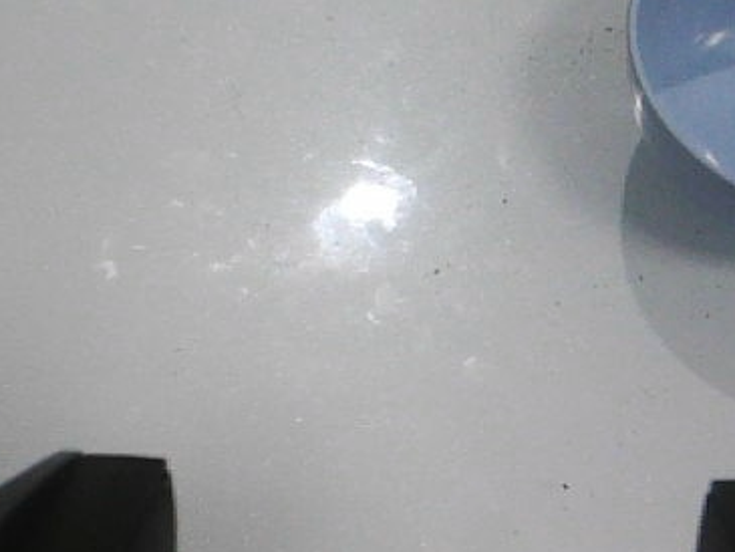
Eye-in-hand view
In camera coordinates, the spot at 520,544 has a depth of 30 cm.
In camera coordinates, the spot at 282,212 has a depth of 36 cm.
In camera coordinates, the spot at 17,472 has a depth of 32 cm.
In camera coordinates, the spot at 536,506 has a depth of 31 cm.
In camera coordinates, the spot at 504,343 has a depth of 33 cm.
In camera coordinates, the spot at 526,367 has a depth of 33 cm.
